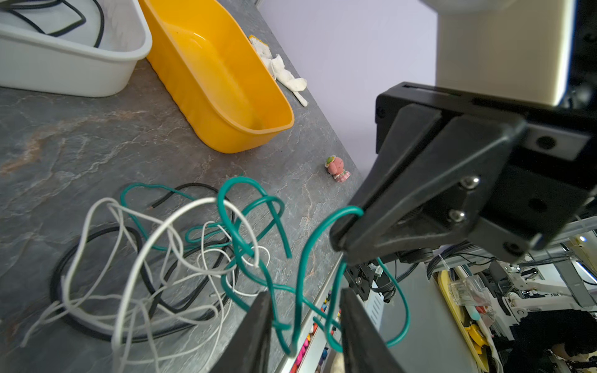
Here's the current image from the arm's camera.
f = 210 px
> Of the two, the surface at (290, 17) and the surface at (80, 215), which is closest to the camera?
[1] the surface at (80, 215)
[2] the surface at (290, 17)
[1] the surface at (80, 215)
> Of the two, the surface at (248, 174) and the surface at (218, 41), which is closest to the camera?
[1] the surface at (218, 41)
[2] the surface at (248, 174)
[2] the surface at (248, 174)
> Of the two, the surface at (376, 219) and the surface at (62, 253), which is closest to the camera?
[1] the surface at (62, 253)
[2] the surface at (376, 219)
[2] the surface at (376, 219)
